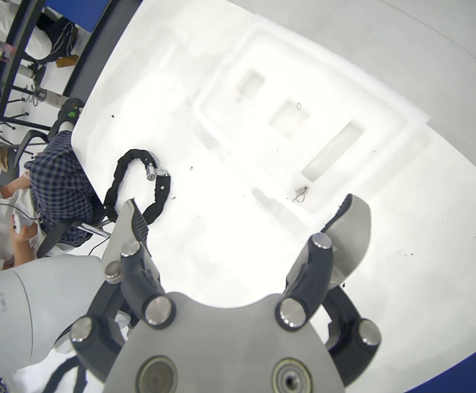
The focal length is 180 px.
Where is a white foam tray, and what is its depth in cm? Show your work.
Pixel: (298, 115)
Edges: (258, 187), (345, 60)
Size in pixels = √((345 − 258)² + (187 − 60)²) = 154 px
Actual size ≈ 22.9 cm
Distance from the camera = focal length × actual size ÷ size in pixels = 180 × 22.9 ÷ 154 = 26.8 cm
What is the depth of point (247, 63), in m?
0.300
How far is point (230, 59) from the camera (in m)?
0.311
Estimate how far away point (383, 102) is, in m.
0.216
